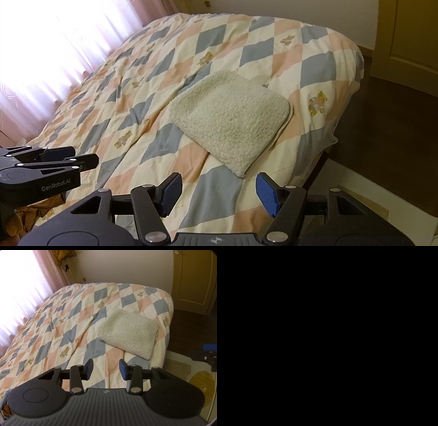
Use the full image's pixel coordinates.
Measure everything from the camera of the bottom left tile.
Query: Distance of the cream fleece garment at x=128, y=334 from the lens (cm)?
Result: 47 centimetres
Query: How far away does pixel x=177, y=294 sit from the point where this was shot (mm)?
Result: 1140 millimetres
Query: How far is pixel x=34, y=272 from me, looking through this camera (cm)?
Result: 124 centimetres
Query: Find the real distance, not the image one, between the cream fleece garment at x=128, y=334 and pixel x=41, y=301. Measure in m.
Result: 1.88 metres
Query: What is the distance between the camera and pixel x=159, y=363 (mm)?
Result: 411 millimetres
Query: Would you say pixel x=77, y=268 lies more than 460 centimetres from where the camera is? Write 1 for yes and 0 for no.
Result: 0
